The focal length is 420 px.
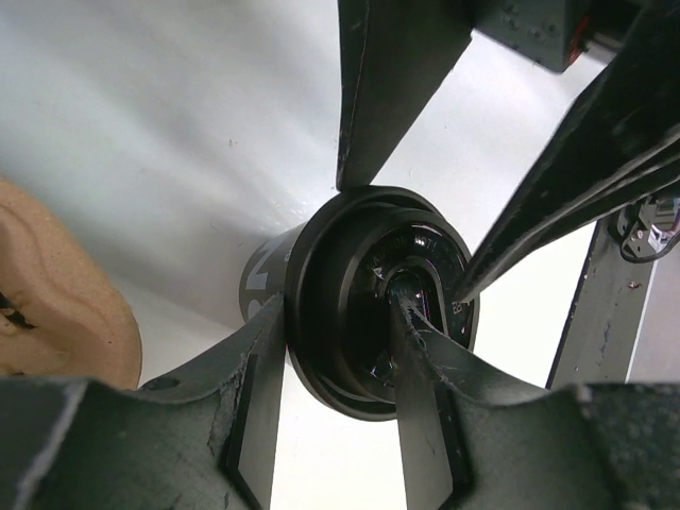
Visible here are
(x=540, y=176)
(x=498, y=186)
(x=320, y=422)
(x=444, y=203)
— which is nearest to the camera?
(x=540, y=176)

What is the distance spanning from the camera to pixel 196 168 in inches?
8.41

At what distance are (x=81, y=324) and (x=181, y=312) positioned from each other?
0.073 meters

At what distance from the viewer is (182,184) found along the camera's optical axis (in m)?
0.210

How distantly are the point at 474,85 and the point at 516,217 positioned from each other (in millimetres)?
263

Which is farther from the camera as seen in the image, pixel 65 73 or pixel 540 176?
pixel 65 73

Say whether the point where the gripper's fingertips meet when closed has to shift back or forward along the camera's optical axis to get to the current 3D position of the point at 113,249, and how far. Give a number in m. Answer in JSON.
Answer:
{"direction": "forward", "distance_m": 0.043}

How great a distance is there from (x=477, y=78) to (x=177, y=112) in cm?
24.0

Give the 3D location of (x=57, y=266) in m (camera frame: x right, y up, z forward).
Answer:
(-0.089, -0.002, 0.128)

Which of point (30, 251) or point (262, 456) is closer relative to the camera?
point (262, 456)

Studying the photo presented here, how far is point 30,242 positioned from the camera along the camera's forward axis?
0.411 feet

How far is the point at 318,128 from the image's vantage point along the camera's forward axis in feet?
0.830

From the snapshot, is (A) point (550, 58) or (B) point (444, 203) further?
(B) point (444, 203)

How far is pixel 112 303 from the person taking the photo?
0.446 ft

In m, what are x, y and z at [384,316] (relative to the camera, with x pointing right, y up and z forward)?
(0.014, -0.020, 0.145)

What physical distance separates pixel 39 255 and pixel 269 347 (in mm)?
82

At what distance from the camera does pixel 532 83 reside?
14.78 inches

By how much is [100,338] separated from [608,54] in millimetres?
184

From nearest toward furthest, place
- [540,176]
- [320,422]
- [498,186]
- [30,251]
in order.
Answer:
[540,176]
[30,251]
[320,422]
[498,186]

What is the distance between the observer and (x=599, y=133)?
0.281 ft

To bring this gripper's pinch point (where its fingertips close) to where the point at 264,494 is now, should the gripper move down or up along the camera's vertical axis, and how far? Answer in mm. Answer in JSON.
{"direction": "down", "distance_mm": 37}

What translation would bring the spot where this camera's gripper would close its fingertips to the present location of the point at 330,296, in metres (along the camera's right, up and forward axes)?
(-0.002, 0.005, -0.015)

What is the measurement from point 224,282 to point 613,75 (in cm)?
18.8

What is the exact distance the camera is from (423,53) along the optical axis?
0.141 m

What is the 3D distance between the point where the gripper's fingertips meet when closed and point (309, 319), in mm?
14

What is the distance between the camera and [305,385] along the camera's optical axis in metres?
0.144

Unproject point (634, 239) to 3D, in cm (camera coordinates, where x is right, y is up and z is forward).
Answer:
(31.9, 2.0, 45.0)
